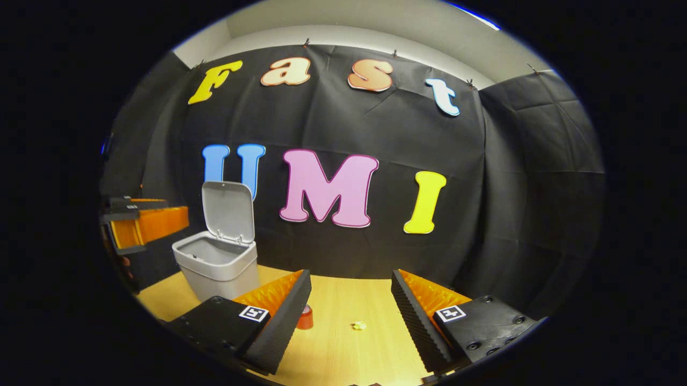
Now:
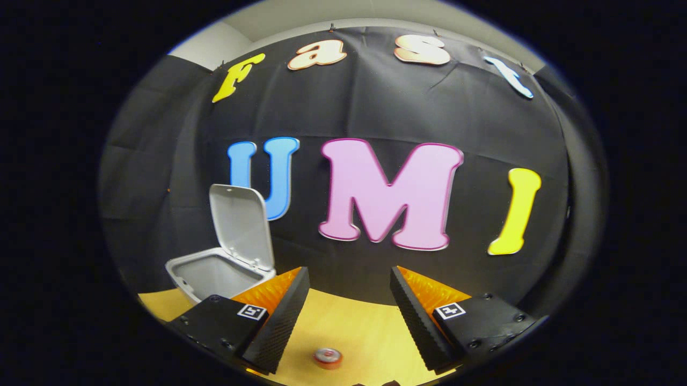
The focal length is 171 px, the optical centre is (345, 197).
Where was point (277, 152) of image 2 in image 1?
[248, 156]
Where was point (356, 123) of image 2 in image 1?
[308, 137]
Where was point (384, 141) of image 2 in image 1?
[326, 152]
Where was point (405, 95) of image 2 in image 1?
[346, 118]
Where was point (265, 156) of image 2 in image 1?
[237, 158]
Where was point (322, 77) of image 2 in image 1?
[288, 95]
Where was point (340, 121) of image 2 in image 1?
[297, 134]
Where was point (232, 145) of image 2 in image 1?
[207, 146]
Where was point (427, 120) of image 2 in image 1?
[358, 138]
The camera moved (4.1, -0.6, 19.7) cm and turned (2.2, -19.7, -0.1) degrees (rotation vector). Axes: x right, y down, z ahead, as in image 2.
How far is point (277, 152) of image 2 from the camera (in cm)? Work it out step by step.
Match in image 1: (248, 156)
Lens distortion: too large to triangulate
Depth: about 46.3 cm
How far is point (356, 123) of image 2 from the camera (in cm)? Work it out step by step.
Match in image 1: (308, 137)
Lens distortion: too large to triangulate
Depth: about 39.7 cm
